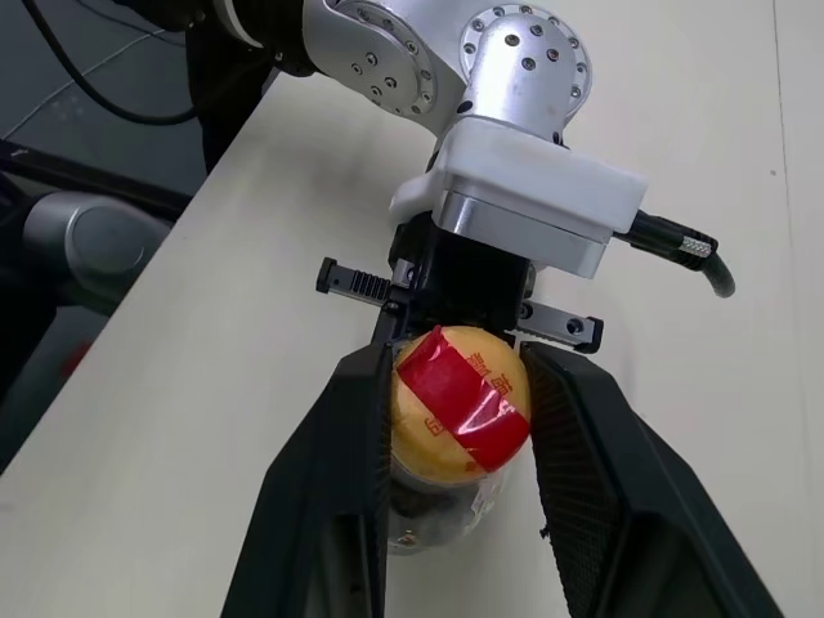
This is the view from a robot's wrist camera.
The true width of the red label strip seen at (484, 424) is 1.0 cm.
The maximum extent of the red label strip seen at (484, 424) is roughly 2.4 cm.
